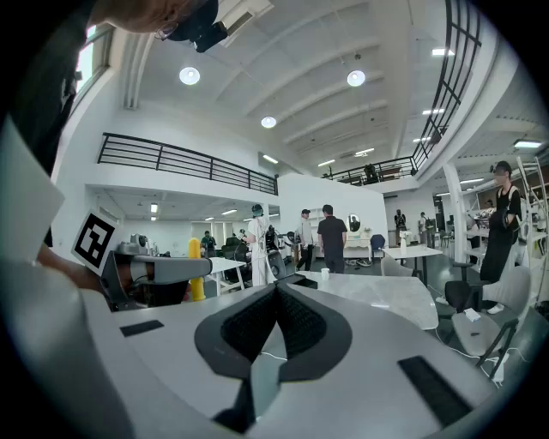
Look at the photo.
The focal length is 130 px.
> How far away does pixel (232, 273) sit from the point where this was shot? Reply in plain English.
About 3.38 m.
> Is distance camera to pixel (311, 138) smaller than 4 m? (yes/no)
No.
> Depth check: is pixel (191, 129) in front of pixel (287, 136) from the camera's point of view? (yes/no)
Yes.
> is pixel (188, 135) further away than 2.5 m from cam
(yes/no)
Yes.
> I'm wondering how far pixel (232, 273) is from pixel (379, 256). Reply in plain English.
About 6.22 m, straight-line.
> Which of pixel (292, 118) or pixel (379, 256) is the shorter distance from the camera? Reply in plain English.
That would be pixel (379, 256).
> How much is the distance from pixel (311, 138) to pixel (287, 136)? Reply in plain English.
2.02 m or so.
